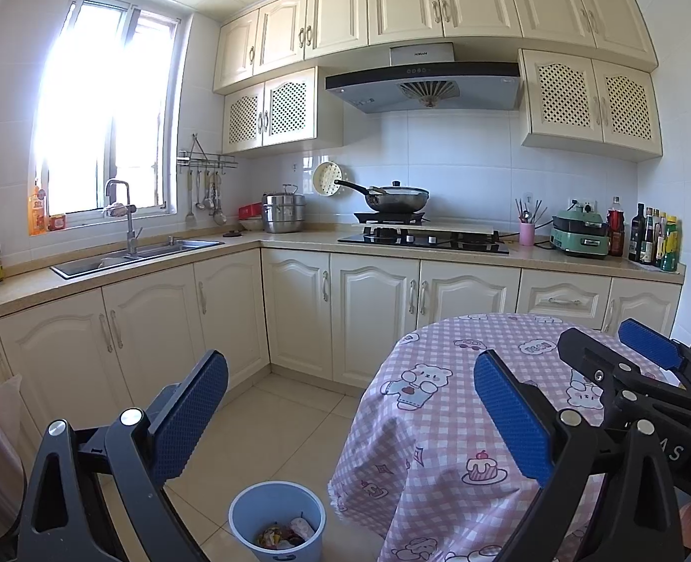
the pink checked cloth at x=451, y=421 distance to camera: 0.4 m
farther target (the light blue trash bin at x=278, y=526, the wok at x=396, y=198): the wok
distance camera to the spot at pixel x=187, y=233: 1.7 m
